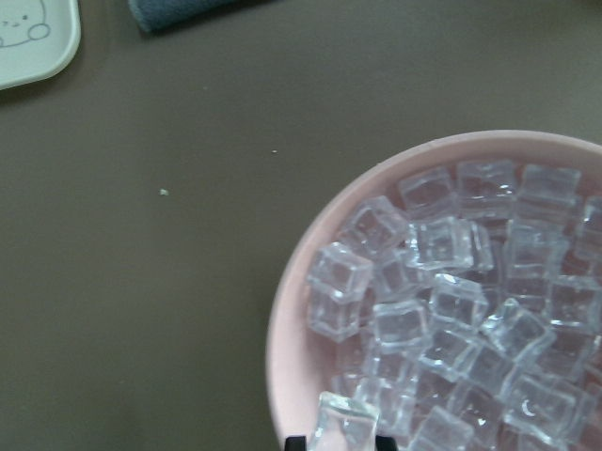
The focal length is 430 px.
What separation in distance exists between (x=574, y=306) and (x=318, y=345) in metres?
0.13

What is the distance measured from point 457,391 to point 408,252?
7.5 cm

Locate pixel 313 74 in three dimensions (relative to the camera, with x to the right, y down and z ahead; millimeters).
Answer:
(8, -102, 295)

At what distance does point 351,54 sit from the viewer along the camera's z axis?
0.29m

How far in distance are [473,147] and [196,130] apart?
19.2 cm

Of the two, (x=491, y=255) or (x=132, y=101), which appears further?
(x=132, y=101)

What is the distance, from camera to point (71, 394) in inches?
12.13

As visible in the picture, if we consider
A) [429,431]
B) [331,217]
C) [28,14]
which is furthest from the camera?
[28,14]

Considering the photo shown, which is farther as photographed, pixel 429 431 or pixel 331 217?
pixel 429 431

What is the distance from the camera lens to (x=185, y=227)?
0.992 ft

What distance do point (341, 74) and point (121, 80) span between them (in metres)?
0.16

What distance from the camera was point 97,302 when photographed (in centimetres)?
30.9

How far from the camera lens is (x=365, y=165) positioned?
0.938 feet

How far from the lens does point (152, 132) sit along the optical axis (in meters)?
0.31

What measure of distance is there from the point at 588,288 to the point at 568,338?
26 millimetres

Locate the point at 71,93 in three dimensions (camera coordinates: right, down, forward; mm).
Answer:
(-171, -97, 321)

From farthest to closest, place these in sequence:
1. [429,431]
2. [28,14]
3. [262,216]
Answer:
[28,14]
[262,216]
[429,431]

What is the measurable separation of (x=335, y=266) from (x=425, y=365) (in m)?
0.07

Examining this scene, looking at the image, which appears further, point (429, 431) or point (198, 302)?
point (198, 302)

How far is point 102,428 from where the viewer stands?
30.3cm

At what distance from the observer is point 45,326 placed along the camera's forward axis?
31.4 cm

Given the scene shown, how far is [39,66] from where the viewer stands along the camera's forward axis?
32.2cm

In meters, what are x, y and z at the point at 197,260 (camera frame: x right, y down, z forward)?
(-0.073, 0.025, 0.300)
